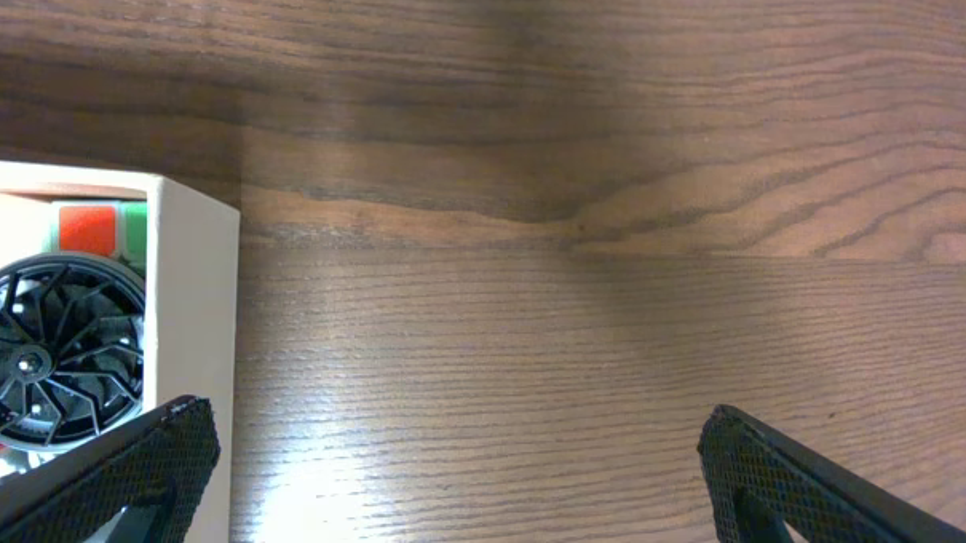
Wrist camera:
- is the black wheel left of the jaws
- yes
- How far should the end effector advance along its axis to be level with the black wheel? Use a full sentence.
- In the gripper's forward direction, the gap from the tips to the black wheel measures 0.04 meters.
